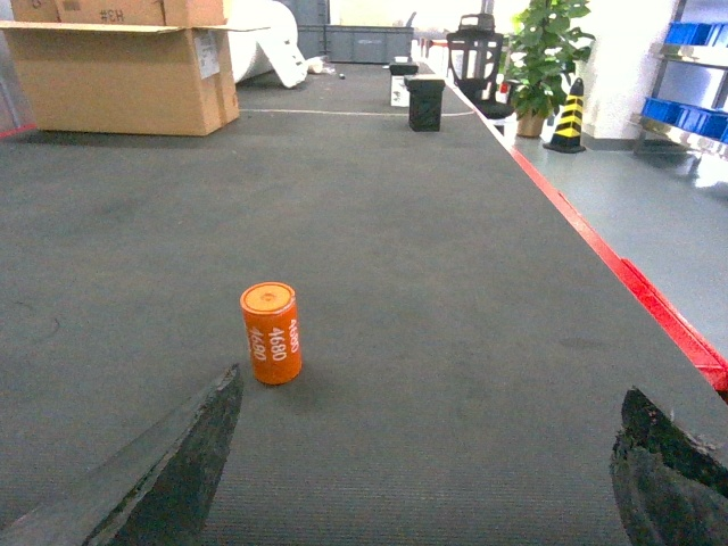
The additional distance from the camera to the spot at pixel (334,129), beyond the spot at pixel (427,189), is 41.5 cm.
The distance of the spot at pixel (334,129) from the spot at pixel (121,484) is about 130.9 cm.
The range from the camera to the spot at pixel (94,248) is 63.6 cm.
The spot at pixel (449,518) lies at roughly 31.7 cm from the camera.
